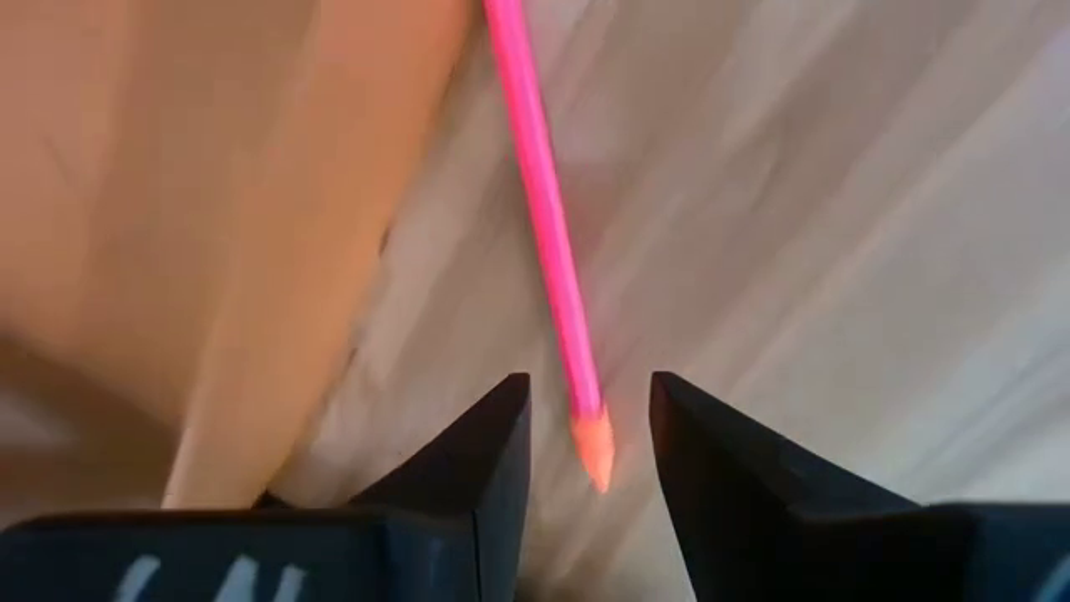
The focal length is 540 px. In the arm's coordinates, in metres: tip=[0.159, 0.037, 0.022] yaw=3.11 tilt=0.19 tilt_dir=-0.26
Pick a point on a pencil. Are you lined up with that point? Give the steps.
Pencil: at (549, 251)
Spot straight below the gripper: (613, 329)
Gap right in the picture: about -0.016 m
Gap up in the picture: about 0.022 m
Picture right, in the arm's axes = (cos(yaw), sin(yaw)) = (cos(3.11), sin(3.11)) = (-1.000, 0.032)
Picture up, in the arm's axes = (-sin(yaw), cos(yaw)) = (-0.032, -1.000)
Move = gap right * picture right + gap up * picture up = -0.016 * (-1.000, 0.032) + 0.022 * (-0.032, -1.000) = (0.015, -0.023) m
New position = tip + move = (0.159, 0.037) + (0.015, -0.023) = (0.174, 0.014) m
Distance to move = sqrt(0.015^2 + (-0.023)^2) = 0.027 m
Lined up (within 0.02 m)? 0.027 >= 0.02, so no
